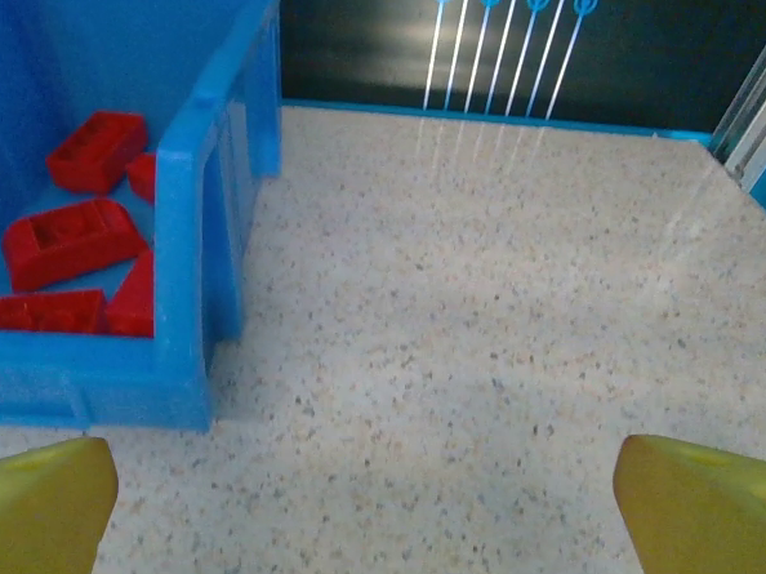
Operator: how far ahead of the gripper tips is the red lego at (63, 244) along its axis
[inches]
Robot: About 5.9 inches.
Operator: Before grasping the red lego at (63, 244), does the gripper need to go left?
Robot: yes
